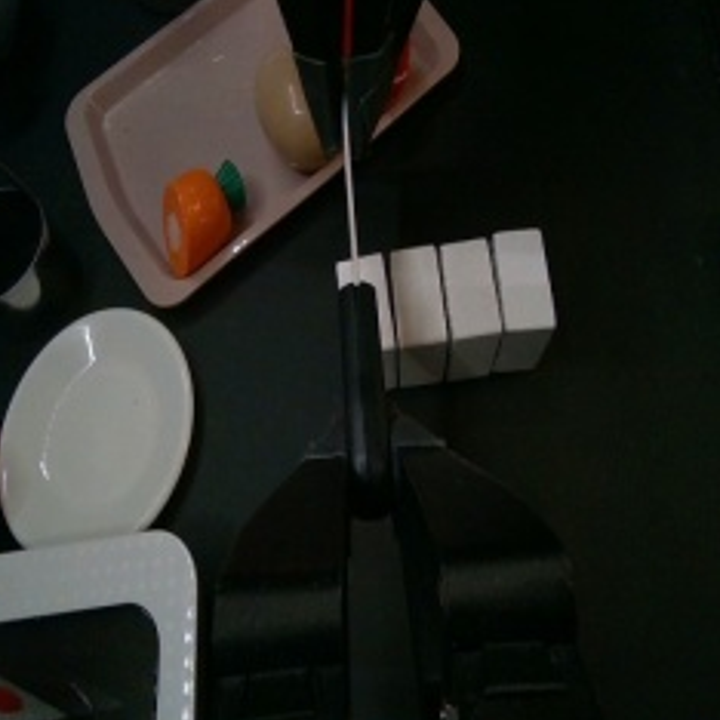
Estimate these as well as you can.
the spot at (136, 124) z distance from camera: 32.7 cm
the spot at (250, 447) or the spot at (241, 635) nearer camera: the spot at (241, 635)
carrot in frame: yes
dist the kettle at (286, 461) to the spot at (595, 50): can't see any kettle
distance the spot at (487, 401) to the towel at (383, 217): no towel in this image
